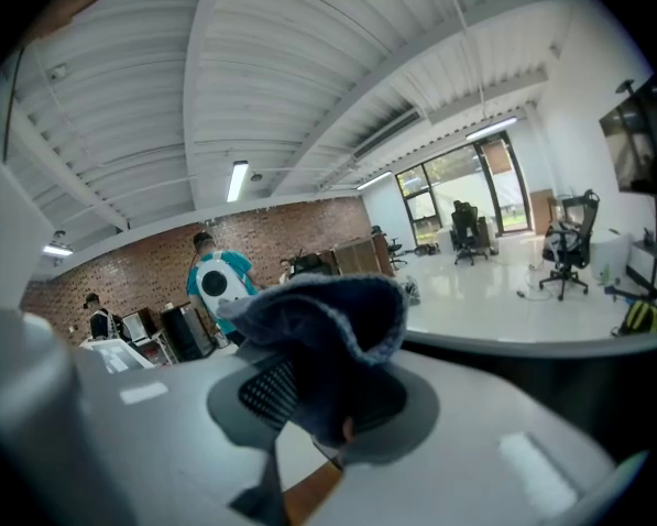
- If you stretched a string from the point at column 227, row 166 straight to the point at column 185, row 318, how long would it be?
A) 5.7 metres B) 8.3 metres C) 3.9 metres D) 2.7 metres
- D)
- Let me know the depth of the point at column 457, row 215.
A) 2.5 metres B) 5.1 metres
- A)
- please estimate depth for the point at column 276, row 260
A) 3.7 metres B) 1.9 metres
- A)
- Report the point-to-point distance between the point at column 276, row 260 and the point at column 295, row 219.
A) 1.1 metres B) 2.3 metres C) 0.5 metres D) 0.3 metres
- A)
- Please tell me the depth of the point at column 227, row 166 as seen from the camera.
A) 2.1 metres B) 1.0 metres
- A)
